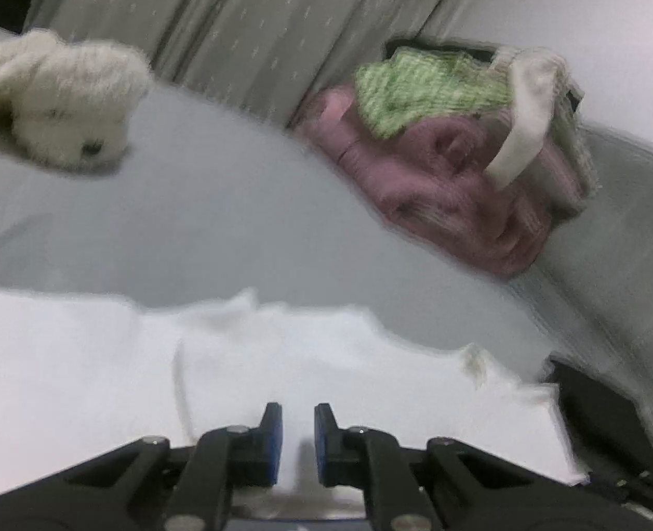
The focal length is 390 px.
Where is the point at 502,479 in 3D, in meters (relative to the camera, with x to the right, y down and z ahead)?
(0.042, 0.047, 0.073)

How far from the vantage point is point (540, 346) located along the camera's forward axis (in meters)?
0.640

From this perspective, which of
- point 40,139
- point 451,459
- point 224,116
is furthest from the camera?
point 224,116

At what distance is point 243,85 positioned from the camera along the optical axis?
76.66 inches

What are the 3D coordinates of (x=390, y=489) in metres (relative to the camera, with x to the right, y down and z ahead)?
(0.014, 0.044, 0.068)

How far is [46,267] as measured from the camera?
166 millimetres

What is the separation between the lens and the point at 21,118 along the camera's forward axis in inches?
9.46

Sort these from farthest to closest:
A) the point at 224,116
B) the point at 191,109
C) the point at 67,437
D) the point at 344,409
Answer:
the point at 224,116
the point at 191,109
the point at 344,409
the point at 67,437

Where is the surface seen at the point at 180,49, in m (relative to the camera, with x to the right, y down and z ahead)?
(-0.724, -1.158, 1.707)

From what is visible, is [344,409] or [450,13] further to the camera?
[450,13]

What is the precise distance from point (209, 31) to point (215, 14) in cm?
10.2

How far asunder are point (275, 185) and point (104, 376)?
449 millimetres

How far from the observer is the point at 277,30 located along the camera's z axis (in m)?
1.835

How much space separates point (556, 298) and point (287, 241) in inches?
30.74

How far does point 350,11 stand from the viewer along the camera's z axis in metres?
1.868

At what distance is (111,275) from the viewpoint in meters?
0.194

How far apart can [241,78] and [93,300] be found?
2068mm

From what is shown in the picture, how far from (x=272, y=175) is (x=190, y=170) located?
20.1 cm

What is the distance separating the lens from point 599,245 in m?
0.822

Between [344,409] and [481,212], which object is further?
[481,212]

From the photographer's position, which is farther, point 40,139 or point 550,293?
point 550,293

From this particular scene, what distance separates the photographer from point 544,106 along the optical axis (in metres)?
0.753

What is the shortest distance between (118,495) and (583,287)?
1004mm
